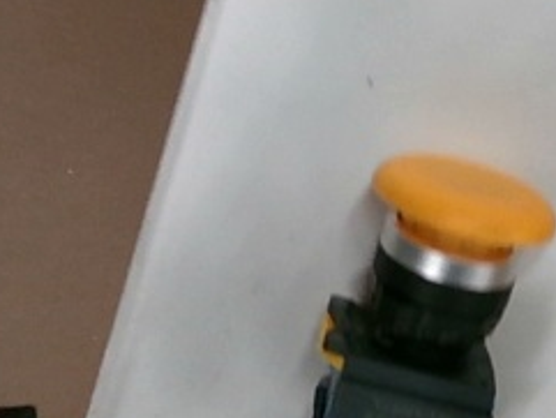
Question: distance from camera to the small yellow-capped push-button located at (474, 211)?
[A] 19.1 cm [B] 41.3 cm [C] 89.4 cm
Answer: A

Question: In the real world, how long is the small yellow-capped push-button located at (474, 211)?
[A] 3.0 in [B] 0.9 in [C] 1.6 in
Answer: C

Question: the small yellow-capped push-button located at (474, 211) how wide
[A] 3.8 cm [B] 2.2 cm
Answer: B

